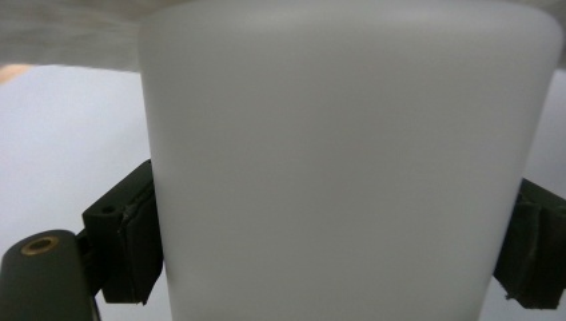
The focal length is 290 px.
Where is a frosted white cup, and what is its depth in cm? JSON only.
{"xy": [347, 161], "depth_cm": 5.1}
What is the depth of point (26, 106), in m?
0.274
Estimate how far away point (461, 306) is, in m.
0.066
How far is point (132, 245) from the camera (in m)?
0.068
